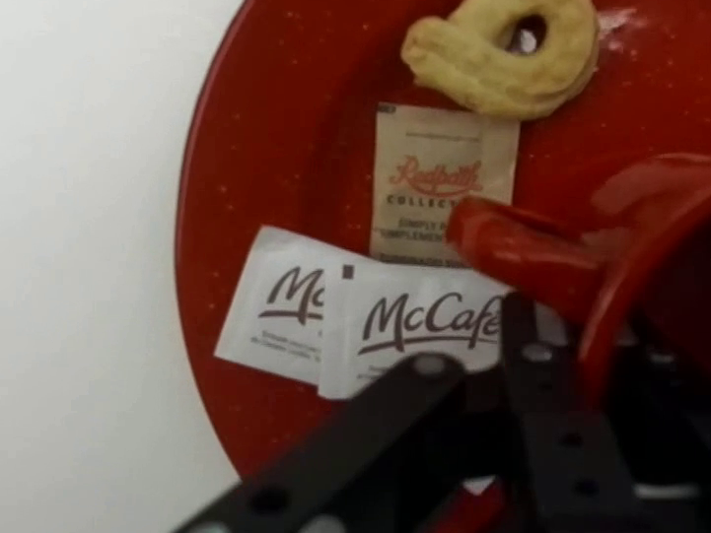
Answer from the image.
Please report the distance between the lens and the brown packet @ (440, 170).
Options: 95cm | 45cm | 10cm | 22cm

22cm

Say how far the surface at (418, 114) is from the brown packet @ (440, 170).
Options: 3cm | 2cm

2cm

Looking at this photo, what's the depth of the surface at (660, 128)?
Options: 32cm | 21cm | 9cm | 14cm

21cm

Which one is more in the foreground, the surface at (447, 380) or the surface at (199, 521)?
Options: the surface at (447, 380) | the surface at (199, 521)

the surface at (199, 521)

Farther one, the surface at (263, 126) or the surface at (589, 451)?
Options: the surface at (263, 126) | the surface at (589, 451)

the surface at (263, 126)

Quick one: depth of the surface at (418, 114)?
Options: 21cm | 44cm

21cm

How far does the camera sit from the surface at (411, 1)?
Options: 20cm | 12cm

20cm

